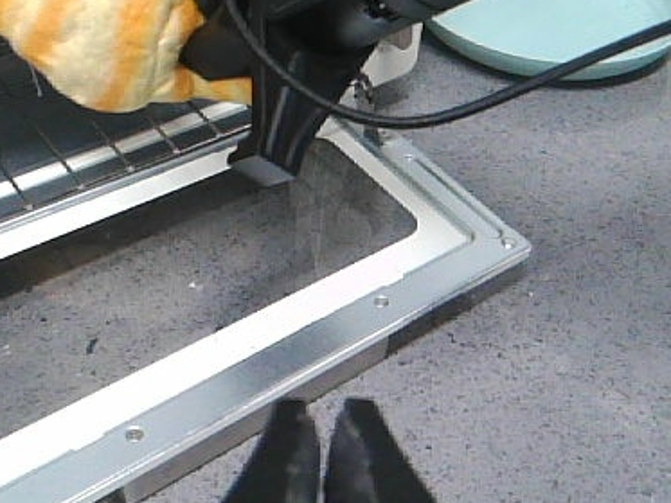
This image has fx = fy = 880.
The bread is the target. How far do I shift sideways and vertically to align?
Options: left: 91 millimetres, up: 21 millimetres | left: 91 millimetres, down: 21 millimetres | right: 91 millimetres, down: 21 millimetres | right: 91 millimetres, up: 21 millimetres
left: 91 millimetres, up: 21 millimetres
Tell me how much farther the gripper must advance to line up with the bread.
Options: 384 millimetres | 549 millimetres | 784 millimetres | 269 millimetres
269 millimetres
